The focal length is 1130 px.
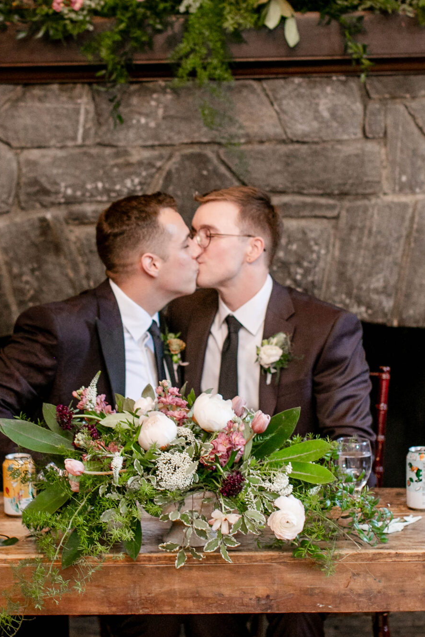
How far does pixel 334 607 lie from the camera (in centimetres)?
222

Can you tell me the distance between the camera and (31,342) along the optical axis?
9.50ft

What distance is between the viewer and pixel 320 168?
11.3 feet

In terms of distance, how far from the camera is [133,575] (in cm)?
222

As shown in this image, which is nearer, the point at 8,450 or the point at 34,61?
the point at 8,450

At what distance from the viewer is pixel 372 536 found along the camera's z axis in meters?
2.27

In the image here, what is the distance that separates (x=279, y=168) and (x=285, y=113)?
170 millimetres

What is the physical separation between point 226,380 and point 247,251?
0.35 m

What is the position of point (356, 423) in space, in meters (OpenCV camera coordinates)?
(0.36, 0.26, 2.89)

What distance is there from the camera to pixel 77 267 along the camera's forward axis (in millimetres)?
3521

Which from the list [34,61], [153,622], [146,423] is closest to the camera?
[146,423]

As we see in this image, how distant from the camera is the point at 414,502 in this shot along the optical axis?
2.51 metres

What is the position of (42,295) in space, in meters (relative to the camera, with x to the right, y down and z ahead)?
(-0.54, -0.07, 3.55)

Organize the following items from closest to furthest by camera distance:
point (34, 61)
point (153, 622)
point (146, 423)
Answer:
point (146, 423), point (153, 622), point (34, 61)

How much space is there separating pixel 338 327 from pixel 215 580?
942mm

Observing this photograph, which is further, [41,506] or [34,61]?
[34,61]

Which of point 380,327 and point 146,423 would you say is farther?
point 380,327

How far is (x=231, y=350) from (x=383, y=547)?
2.86 ft

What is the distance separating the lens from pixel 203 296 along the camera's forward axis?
3222 millimetres

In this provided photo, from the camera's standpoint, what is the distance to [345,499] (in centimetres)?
228

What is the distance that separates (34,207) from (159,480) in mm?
1568

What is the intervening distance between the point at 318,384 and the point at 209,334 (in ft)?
1.15

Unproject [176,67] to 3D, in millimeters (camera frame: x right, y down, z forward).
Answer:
(-107, -748, 3334)
